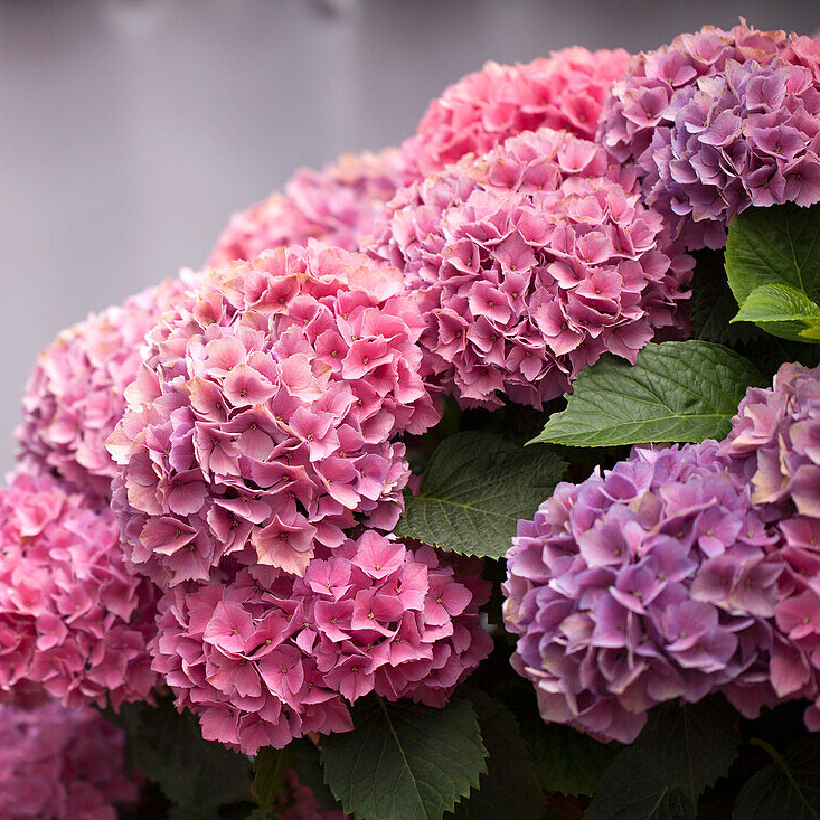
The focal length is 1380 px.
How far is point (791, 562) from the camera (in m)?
0.55
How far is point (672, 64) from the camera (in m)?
0.69
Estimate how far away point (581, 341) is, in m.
0.65
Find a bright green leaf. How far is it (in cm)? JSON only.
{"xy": [653, 398], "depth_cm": 63.7}
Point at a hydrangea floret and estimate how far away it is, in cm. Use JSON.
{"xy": [271, 415], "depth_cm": 61.6}
